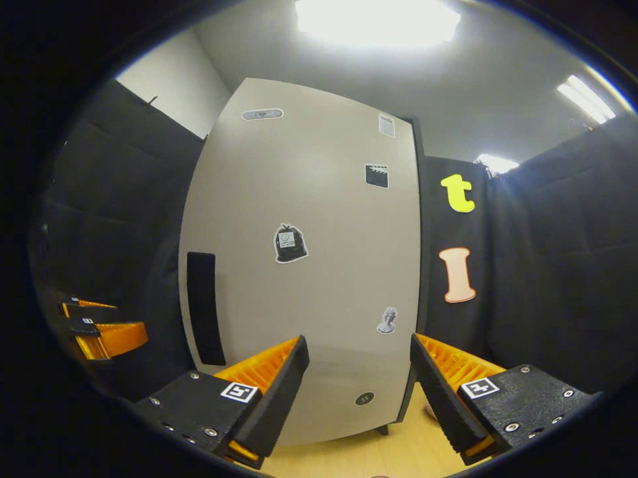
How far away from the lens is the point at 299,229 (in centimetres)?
26.4

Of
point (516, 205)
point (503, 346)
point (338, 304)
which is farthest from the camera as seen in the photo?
point (516, 205)

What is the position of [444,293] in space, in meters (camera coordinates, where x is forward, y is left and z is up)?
(0.815, -0.564, -0.283)

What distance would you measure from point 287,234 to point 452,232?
98.3cm

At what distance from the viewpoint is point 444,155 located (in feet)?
3.938

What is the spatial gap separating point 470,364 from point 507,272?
109.0 cm

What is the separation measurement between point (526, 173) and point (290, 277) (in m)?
1.374

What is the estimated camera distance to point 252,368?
0.096 m

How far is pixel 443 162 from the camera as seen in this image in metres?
1.124

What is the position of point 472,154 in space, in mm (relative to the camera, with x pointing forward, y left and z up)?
(1089, -1040, 700)

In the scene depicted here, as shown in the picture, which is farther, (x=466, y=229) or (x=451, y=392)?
(x=466, y=229)

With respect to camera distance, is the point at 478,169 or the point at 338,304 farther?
the point at 478,169

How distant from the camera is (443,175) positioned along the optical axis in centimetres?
108.5

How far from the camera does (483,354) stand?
2.181 ft

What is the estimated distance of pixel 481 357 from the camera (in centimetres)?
66.6

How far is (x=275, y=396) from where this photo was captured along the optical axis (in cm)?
7.4

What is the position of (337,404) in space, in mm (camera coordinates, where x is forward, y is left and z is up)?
(239, -12, -298)

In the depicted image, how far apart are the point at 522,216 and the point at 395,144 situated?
0.995 meters

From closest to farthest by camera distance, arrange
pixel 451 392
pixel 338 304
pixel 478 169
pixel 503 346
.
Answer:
1. pixel 451 392
2. pixel 338 304
3. pixel 503 346
4. pixel 478 169

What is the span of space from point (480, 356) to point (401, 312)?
89.7 centimetres

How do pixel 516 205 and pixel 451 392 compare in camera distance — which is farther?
pixel 516 205

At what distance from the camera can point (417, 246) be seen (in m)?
0.327

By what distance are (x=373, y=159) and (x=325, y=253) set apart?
19.4 centimetres
